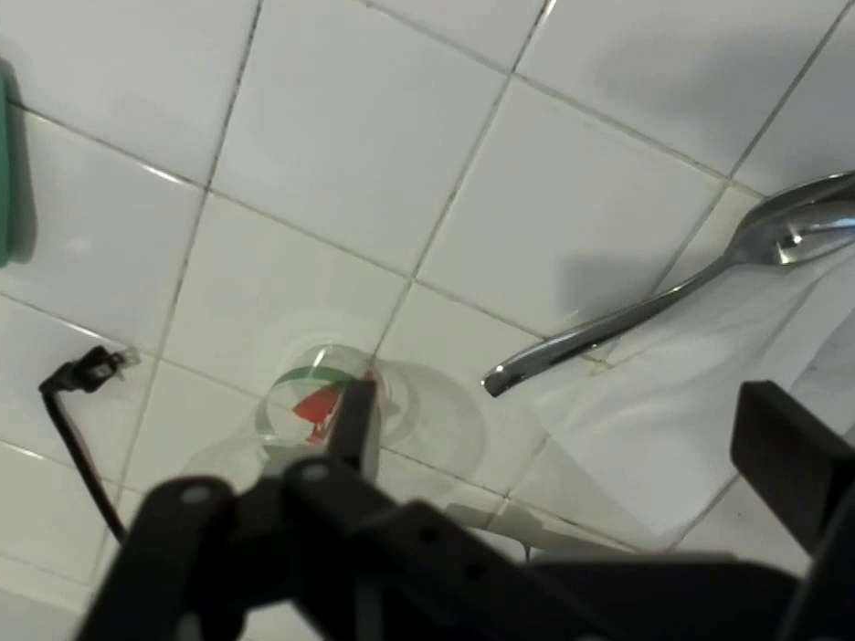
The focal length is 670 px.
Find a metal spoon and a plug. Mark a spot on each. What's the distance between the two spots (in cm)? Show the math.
Metal spoon: pixel (816, 217), depth ≈ 28.9 cm
Plug: pixel (80, 375), depth ≈ 36.8 cm
Difference in the image plane ≈ 36.6 cm
Depth difference = 36.8 - 28.9 = 7.9 cm
Total distance = √(difference in the image plane² + depth difference²) = √(36.6² + 7.9²) = 37.4 cm
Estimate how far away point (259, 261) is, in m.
0.346
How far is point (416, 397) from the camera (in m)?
0.380
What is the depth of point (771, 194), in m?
0.307
